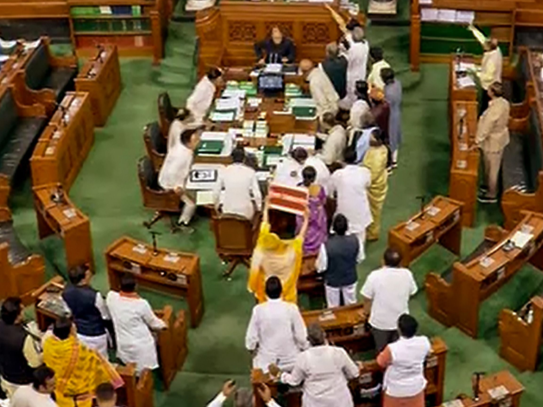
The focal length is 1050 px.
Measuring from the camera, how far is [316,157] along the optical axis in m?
10.7

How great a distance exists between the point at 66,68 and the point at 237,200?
5032 millimetres

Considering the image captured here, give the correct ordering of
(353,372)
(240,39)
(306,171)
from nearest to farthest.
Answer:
(353,372) < (306,171) < (240,39)

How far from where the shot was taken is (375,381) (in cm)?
829

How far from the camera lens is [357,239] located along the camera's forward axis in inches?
365

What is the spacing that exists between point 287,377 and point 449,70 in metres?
7.64

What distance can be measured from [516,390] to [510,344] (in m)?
1.58

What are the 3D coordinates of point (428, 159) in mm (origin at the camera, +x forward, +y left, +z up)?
(12951, -1933, 548)

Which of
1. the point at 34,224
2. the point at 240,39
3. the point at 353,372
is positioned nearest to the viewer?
the point at 353,372

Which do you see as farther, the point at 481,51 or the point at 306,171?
the point at 481,51

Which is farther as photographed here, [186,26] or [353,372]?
[186,26]

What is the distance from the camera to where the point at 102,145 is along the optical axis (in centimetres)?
1332

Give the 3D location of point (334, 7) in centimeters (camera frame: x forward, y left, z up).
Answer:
(1411, -84, 263)

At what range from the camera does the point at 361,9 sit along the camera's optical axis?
16.3 meters

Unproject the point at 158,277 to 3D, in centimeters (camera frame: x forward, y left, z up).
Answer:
(998, 108, -70)

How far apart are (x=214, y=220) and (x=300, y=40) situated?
4.43 m

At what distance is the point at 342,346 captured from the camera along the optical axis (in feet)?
30.2

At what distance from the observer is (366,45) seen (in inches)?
499

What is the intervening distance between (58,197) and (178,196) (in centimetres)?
130

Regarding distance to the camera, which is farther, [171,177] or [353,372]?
[171,177]

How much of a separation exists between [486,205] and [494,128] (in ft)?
3.20

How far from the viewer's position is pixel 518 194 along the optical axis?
11.1 metres

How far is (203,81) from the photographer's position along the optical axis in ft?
39.8
